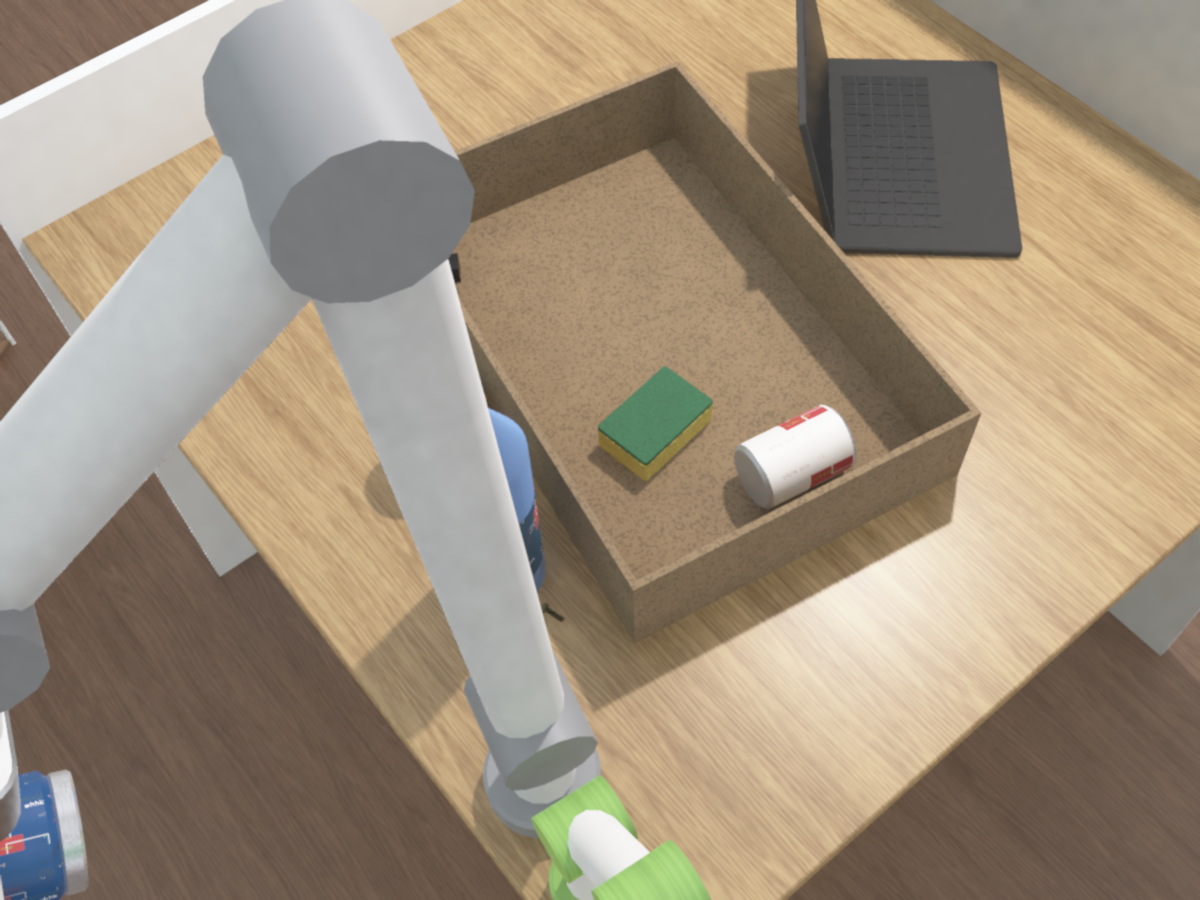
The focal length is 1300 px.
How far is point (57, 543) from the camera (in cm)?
58.6
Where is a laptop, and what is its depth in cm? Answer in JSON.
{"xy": [905, 151], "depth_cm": 164.4}
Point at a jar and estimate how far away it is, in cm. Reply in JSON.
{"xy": [45, 841], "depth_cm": 83.3}
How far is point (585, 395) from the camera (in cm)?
147.0
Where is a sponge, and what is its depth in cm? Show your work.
Position in the image: (655, 423)
Edges: (617, 458), (693, 386)
Size in pixels = sqrt((693 - 617)**2 + (458 - 386)**2) = 105 px
True size ~ 11.7 cm
Distance = focal length * true size / size in pixels = 1300 * 11.7 / 105 = 144.9 cm
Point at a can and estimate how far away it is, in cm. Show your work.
Position in the image: (795, 456)
Edges: (742, 482), (849, 429)
Size in pixels = sqrt((849 - 742)**2 + (482 - 429)**2) = 119 px
True size ~ 12.4 cm
Distance = focal length * true size / size in pixels = 1300 * 12.4 / 119 = 135.5 cm
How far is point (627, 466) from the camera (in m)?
1.412
